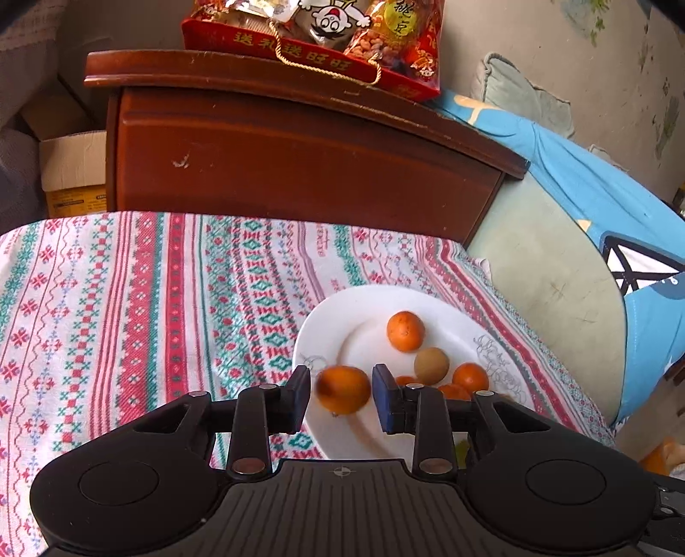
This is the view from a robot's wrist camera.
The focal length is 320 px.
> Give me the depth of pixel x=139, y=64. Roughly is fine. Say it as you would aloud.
fifteen centimetres
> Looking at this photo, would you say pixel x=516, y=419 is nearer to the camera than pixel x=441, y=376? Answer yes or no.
yes
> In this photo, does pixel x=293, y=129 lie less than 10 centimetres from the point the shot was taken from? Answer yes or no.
no
